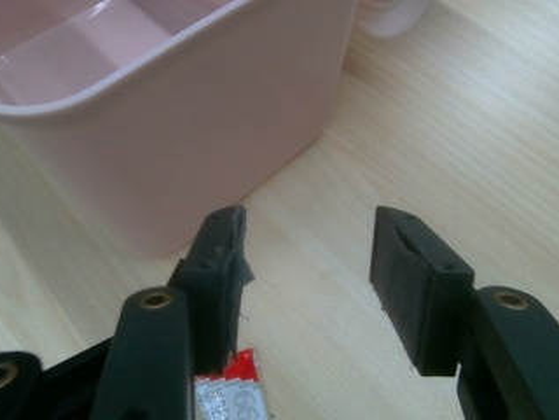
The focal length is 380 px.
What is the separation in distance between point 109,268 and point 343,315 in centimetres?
13.1

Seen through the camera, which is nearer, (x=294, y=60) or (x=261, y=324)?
(x=294, y=60)

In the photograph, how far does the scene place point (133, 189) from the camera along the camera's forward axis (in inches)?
6.21

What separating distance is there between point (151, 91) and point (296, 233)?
0.120 metres

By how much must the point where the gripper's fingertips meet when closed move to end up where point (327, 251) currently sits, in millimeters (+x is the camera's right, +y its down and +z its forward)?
(20, 17, 104)

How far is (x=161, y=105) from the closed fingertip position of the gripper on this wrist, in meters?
0.070

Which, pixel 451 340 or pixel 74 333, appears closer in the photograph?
pixel 451 340

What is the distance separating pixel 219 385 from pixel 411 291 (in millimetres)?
136

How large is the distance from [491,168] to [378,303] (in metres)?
0.118

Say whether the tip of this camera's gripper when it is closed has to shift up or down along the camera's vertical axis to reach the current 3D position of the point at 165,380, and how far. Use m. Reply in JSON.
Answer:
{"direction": "down", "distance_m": 0.017}

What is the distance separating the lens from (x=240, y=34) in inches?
5.45

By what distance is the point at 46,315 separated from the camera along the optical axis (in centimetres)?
19.8

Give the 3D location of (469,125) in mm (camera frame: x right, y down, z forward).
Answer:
(128, -57, 257)

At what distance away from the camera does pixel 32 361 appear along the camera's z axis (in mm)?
58

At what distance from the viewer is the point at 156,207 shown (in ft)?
0.575

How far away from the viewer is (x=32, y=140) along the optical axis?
122mm

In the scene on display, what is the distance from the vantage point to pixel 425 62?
11.07 inches

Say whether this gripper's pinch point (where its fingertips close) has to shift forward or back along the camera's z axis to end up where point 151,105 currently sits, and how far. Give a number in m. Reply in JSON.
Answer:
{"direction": "forward", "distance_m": 0.019}

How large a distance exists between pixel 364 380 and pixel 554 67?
0.870 feet

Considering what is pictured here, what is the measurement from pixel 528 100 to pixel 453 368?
261 millimetres

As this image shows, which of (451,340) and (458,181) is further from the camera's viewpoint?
(458,181)

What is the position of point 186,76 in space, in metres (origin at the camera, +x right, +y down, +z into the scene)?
(-0.033, -0.047, 0.134)

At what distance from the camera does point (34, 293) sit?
203mm

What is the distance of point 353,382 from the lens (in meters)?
0.187

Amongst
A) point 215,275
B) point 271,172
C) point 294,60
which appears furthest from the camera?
point 271,172

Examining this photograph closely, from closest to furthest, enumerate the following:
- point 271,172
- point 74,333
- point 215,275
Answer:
1. point 215,275
2. point 74,333
3. point 271,172

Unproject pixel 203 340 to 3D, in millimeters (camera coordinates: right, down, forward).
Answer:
(-15, 25, 74)
